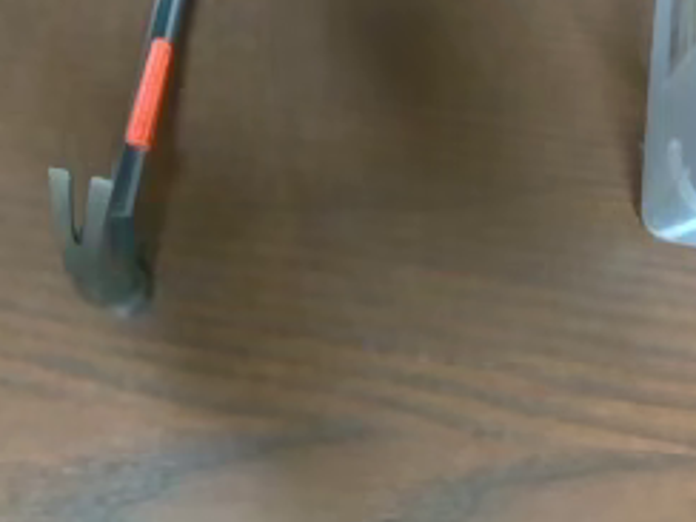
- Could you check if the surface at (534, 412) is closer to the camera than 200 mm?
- no
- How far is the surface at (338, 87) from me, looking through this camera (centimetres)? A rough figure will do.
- Looks like 30 cm.
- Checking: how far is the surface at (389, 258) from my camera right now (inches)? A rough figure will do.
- Maybe 11 in.
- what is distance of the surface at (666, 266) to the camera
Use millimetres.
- It's 294 mm away.
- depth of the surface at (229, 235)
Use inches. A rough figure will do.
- The camera is 11 in from the surface at (229, 235).
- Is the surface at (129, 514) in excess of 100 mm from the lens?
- yes
